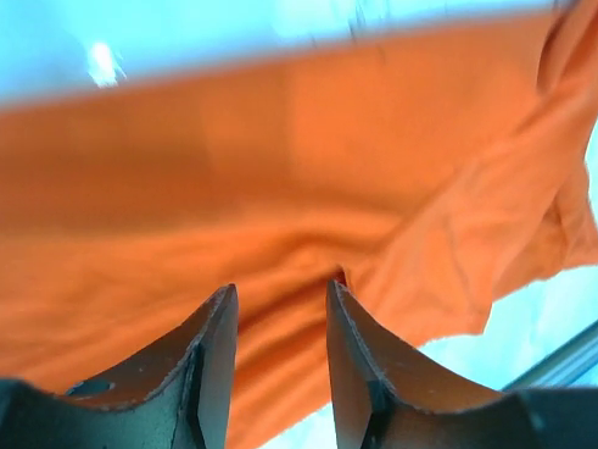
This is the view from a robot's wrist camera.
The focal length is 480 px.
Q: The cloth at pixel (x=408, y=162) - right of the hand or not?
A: Yep.
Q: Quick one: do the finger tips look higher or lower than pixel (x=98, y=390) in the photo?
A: Higher.
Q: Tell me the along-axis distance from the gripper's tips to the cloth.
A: Approximately 8.5 cm.
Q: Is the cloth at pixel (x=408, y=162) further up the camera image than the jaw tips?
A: Yep.
